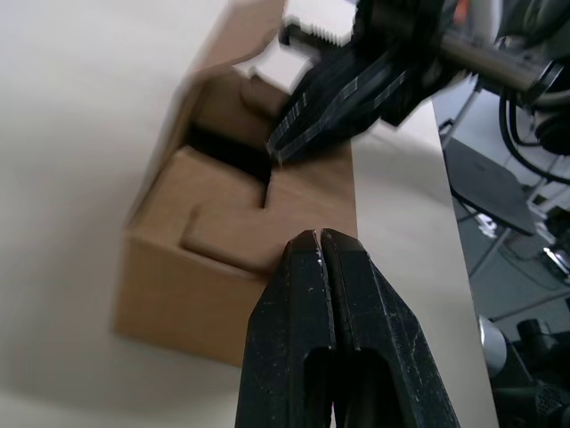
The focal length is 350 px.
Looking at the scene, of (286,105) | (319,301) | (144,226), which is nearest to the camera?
(319,301)

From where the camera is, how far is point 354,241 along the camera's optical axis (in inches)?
3.24

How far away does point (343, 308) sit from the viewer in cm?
6.3

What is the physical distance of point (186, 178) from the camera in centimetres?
10.4

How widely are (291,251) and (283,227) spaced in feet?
0.096

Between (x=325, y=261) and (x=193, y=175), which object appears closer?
(x=325, y=261)

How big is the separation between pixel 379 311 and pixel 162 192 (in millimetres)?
66

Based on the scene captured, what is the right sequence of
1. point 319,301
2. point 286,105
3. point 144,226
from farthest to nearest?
point 286,105, point 144,226, point 319,301

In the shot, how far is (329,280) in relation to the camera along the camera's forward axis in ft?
0.231

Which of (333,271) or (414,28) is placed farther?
(414,28)

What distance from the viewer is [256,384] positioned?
54 millimetres

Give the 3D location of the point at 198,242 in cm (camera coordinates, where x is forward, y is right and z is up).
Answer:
(9.0, -2.2, -0.8)

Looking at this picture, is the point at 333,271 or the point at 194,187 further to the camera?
the point at 194,187

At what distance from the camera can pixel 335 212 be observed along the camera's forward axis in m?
0.119

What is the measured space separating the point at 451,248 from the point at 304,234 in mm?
239

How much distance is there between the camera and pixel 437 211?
0.309 metres

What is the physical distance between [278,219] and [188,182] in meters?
0.029

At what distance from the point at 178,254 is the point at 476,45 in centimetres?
13.5

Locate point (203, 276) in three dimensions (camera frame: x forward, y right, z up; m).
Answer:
(0.093, -0.022, -0.017)

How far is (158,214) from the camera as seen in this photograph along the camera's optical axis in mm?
91

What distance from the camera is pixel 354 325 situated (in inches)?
2.33

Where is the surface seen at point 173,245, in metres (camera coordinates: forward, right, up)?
(0.087, -0.028, -0.008)
